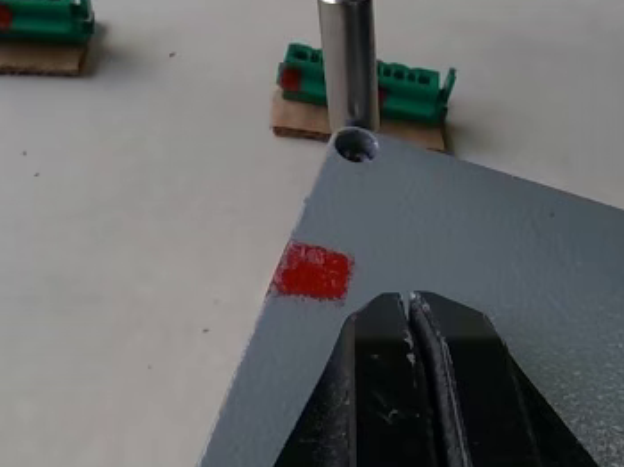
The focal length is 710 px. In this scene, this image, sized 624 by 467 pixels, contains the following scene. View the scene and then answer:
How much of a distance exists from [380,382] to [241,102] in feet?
0.482

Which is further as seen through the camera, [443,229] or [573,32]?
[573,32]

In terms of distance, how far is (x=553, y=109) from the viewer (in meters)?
0.219

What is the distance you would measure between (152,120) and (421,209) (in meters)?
0.106

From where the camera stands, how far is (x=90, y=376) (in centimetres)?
15.3

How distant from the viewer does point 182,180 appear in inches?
7.41

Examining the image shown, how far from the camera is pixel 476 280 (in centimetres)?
10.9

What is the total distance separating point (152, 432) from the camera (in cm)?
14.8

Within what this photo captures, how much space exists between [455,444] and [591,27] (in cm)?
22.1

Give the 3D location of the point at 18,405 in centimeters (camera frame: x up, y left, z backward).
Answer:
(-3.6, 6.2, -14.8)

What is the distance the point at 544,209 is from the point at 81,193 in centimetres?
11.8

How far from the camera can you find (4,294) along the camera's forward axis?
163 millimetres

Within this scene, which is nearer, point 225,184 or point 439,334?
point 439,334

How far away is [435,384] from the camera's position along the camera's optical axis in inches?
3.04

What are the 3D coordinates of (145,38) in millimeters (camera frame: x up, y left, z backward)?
(60, 51, -218)

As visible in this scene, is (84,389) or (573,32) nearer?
(84,389)

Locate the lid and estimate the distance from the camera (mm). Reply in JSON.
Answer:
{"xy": [582, 305], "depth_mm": 109}

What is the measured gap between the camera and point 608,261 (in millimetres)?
114
